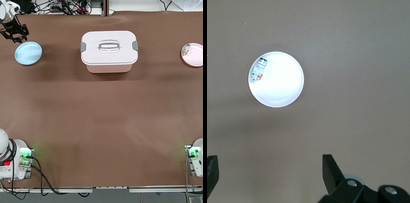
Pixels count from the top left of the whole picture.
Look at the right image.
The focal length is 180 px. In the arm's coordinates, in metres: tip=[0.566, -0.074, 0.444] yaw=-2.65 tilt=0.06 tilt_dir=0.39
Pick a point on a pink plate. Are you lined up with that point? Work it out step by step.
Pink plate: at (284, 86)
Spot straight below the gripper: (285, 97)
Offset right in the picture ≈ -0.005 m
Offset up in the picture ≈ 0.035 m
Picture right, in the arm's axes = (cos(yaw), sin(yaw)) = (cos(-2.65), sin(-2.65)) = (-0.882, -0.472)
Picture up, in the arm's axes = (-sin(yaw), cos(yaw)) = (0.472, -0.882)
Move = offset right × picture right + offset up × picture up = -0.005 × (-0.882, -0.472) + 0.035 × (0.472, -0.882) = (0.021, -0.029) m
Goal = tip + move = (0.566, -0.074) + (0.021, -0.029) = (0.587, -0.103) m
Distance to move = √(0.021² + (-0.029)²) = 0.036 m
Lined up (within 0.02 m)? 0.036 ≥ 0.02, so no
